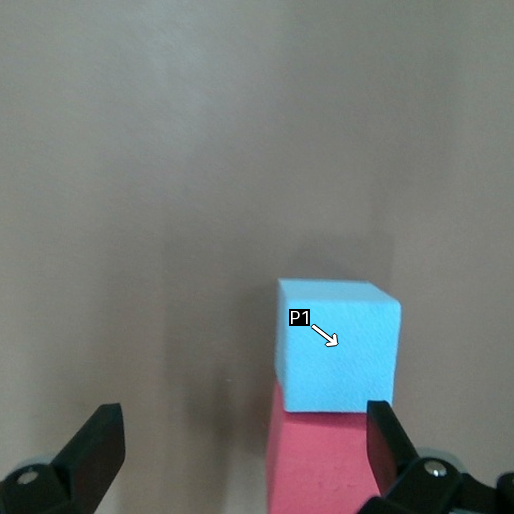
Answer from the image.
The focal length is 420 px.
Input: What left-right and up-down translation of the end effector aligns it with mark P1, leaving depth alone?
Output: right 1.7 inches and up 0.5 inches
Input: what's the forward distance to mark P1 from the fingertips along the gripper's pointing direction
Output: 1.7 inches
